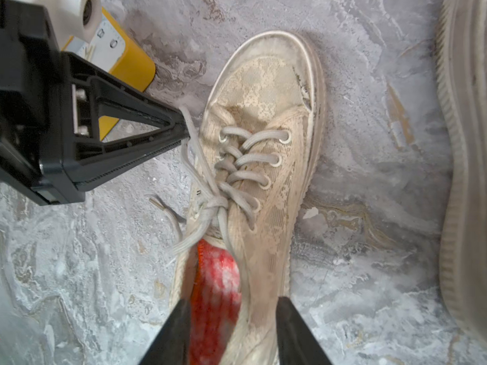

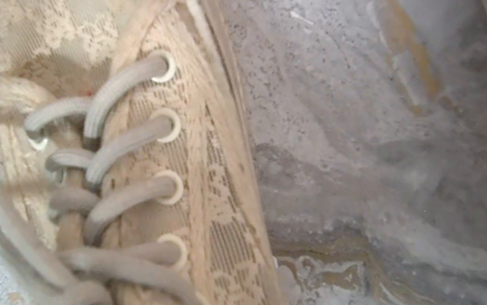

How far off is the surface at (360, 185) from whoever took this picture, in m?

It's 0.143 m away.

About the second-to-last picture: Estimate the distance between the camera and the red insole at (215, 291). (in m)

Looks like 0.141 m.

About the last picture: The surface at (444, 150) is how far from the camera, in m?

Around 0.143 m.

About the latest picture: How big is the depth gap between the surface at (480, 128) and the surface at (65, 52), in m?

0.031 m, approximately.

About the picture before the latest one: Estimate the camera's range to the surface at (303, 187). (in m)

About 0.157 m.

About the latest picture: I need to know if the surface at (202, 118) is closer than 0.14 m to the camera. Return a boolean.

true

